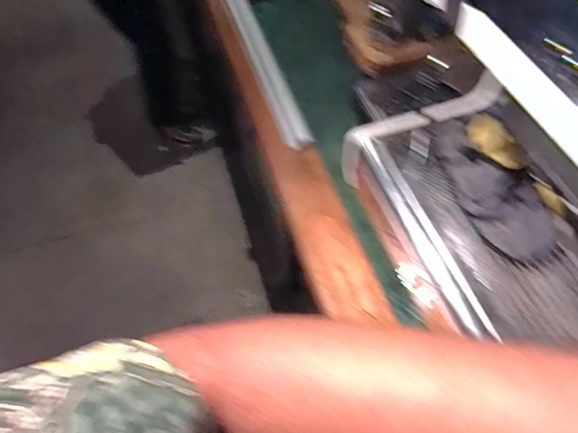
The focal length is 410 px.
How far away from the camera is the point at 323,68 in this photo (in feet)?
3.038

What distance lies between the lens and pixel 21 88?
1974mm

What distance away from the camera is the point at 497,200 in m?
0.480

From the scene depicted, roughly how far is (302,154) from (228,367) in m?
0.486

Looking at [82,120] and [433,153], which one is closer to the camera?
[433,153]

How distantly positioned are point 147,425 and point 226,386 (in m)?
0.042

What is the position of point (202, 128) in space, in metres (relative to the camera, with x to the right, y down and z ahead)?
(-0.385, -0.390, 1.873)

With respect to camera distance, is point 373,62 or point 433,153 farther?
point 373,62

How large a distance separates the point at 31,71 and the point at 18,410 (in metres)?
2.179

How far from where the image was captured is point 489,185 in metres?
0.488

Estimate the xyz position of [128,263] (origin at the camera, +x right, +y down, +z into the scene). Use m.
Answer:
(-0.676, 0.201, 1.749)

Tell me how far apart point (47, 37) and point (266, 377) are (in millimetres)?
2238

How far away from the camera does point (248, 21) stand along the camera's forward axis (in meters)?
0.872

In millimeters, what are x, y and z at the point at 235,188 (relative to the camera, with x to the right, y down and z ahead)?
(-225, -117, 1784)

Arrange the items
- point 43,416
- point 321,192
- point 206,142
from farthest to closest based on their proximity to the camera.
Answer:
point 206,142 > point 321,192 > point 43,416

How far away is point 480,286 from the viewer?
462 mm

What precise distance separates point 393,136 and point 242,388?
0.422 metres

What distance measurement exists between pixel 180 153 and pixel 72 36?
74.2 centimetres

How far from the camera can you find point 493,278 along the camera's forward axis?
461 millimetres

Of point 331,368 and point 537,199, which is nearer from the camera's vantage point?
point 331,368

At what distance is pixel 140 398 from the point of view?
0.671 feet

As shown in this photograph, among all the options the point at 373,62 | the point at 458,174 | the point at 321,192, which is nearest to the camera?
the point at 458,174

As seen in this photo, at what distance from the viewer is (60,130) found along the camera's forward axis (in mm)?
2007
